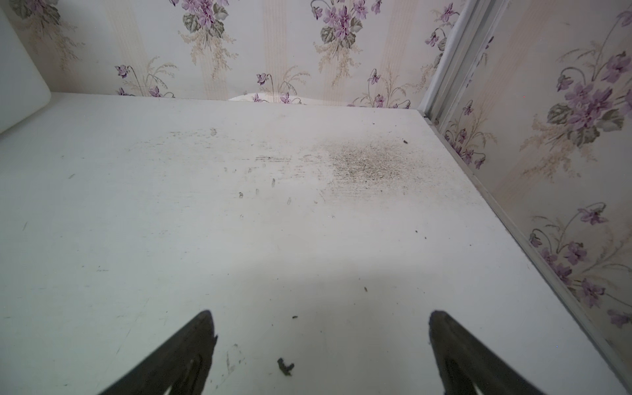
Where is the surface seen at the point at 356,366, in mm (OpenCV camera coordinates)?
(25, 111, 153)

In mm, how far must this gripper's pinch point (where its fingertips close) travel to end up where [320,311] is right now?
87

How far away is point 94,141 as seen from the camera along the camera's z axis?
0.285m

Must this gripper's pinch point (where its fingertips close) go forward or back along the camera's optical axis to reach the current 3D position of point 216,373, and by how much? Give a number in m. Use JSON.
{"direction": "forward", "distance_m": 0.050}

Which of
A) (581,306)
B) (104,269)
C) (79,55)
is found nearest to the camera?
(104,269)

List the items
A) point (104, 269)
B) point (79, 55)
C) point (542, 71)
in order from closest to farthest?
point (104, 269)
point (542, 71)
point (79, 55)

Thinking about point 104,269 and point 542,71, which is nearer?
point 104,269

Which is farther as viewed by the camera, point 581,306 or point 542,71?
point 542,71

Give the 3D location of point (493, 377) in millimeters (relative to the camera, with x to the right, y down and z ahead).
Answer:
(48, 47, 61)

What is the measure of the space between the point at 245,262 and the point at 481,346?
0.172 m

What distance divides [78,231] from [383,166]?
0.331 m

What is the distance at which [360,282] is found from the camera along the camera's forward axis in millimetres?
192

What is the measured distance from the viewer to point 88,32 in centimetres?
34.2

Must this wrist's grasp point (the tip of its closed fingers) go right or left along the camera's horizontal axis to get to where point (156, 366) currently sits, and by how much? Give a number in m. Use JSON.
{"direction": "left", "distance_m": 0.046}

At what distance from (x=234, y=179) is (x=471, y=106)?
415 millimetres

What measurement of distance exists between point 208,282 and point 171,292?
2.7cm

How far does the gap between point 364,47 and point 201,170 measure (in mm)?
335

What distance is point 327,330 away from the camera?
16.6 centimetres

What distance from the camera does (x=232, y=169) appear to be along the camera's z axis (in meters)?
0.272

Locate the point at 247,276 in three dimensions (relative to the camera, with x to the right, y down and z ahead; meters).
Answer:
(-0.062, 0.064, 0.188)

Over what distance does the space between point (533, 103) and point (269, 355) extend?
0.416m

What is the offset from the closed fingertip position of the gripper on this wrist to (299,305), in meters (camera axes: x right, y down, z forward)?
(-0.015, 0.031, 0.082)

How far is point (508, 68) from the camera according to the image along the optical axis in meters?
0.330

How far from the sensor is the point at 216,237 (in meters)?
0.210

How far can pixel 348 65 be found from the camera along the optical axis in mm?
408

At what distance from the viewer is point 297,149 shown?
311 mm

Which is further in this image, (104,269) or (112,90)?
(112,90)
